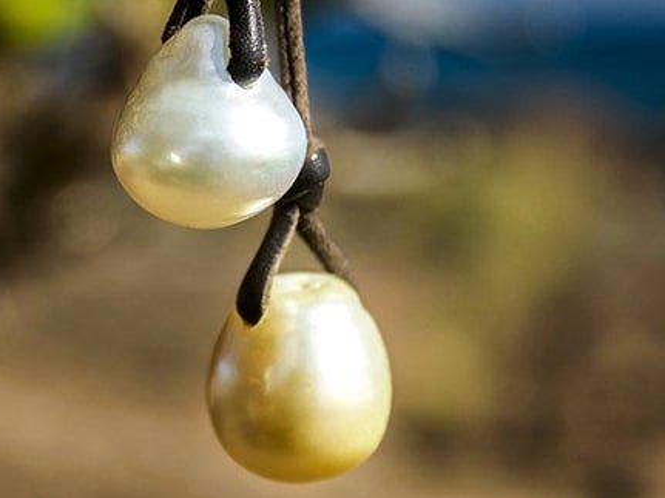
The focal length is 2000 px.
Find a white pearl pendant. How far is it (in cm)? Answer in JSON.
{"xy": [205, 134], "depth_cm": 12.4}
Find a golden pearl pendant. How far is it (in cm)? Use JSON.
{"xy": [301, 381], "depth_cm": 13.1}
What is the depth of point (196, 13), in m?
0.13
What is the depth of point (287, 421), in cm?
13.1
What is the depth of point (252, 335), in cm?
13.3
